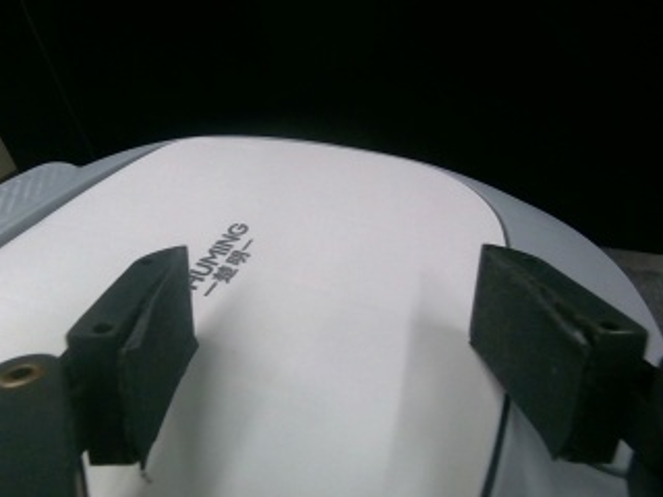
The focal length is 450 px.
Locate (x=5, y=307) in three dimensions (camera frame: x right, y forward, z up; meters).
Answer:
(-0.095, 0.122, -0.017)

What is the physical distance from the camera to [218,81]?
49.05 inches

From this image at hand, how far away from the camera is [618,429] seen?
7.4 cm

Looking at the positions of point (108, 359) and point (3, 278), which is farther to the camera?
point (3, 278)

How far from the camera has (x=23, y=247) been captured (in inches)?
5.54

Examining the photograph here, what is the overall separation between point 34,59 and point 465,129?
1.211 m

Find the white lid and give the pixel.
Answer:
(318, 237)

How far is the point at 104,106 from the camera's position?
1.399 metres

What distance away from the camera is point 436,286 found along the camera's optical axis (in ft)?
0.485

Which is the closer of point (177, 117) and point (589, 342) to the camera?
point (589, 342)

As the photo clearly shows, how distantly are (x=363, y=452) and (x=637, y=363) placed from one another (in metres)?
0.061

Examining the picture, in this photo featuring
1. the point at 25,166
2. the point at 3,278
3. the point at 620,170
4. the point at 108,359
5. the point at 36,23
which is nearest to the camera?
the point at 108,359

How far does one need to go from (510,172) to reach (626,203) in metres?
0.264

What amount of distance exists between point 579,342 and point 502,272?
2.4 cm

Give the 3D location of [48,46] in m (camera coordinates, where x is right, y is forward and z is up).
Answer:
(-0.821, 1.227, 0.588)

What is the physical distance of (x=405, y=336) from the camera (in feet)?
0.437

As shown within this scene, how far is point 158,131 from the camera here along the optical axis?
140.9 centimetres

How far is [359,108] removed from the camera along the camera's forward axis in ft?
3.844
